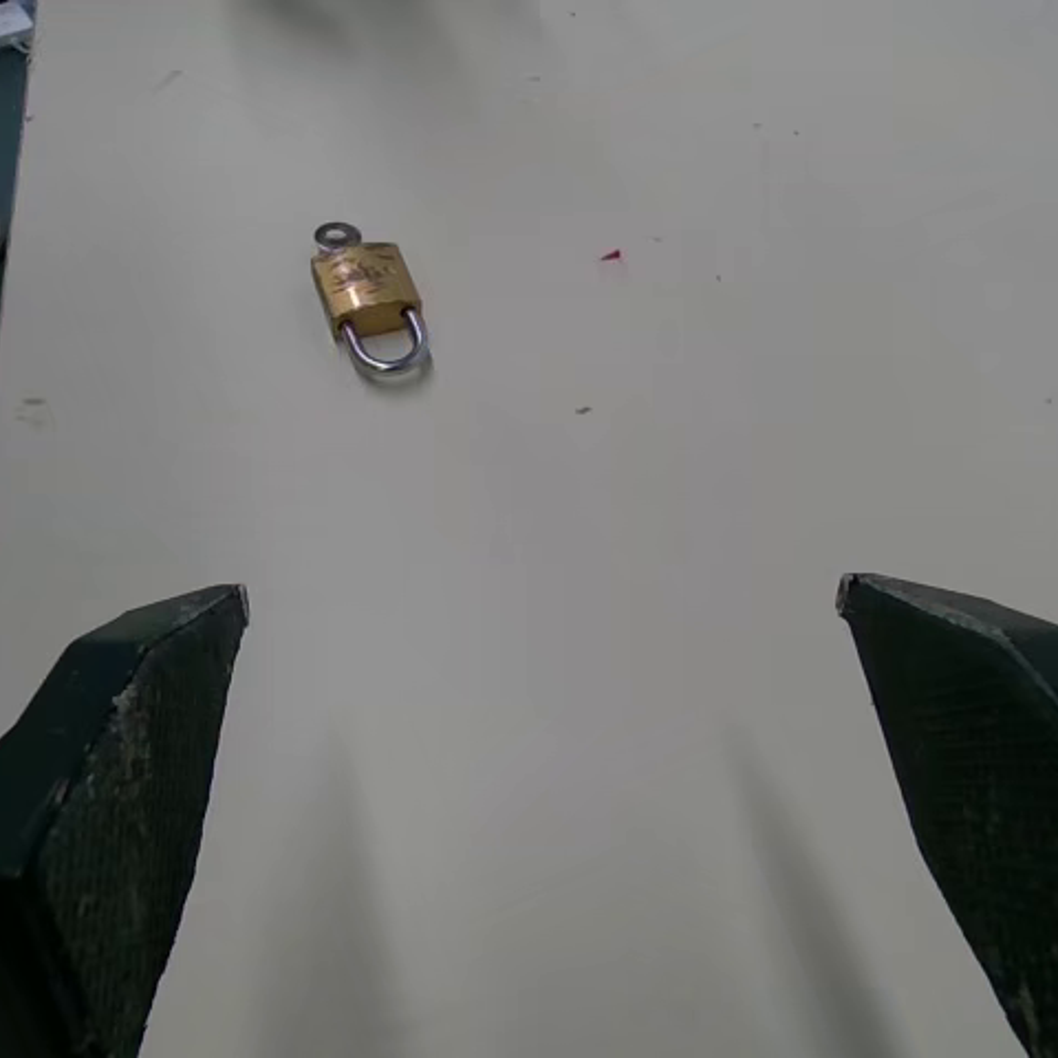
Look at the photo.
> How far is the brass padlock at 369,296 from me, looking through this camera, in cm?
21.7 centimetres
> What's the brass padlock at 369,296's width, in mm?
23 millimetres
